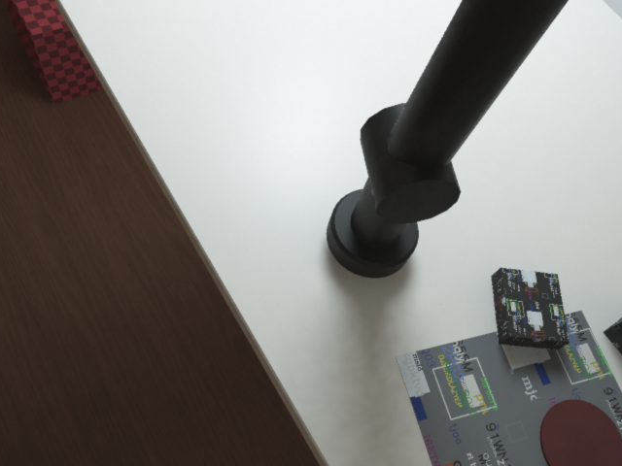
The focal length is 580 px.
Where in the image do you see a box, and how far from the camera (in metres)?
[529, 309], 0.643 metres

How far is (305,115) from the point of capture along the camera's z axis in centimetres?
76.0

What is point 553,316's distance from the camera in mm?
643

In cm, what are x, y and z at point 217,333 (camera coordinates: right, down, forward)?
(-25.3, 27.1, 157.7)

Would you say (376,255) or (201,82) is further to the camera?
(201,82)

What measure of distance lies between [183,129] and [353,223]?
0.811 ft

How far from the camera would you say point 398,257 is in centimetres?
64.0

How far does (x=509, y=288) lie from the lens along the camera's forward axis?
25.64 inches

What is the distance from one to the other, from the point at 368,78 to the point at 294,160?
184mm

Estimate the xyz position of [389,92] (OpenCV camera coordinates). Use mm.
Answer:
(109, -196, 803)

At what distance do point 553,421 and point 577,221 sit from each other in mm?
274

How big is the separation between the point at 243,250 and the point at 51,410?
40.59 inches

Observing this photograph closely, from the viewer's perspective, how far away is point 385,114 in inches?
21.04

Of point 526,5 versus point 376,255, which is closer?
point 526,5

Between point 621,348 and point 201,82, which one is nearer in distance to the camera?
point 621,348

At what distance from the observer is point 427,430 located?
588 mm

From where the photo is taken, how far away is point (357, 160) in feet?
2.421

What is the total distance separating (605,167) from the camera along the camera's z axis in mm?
803
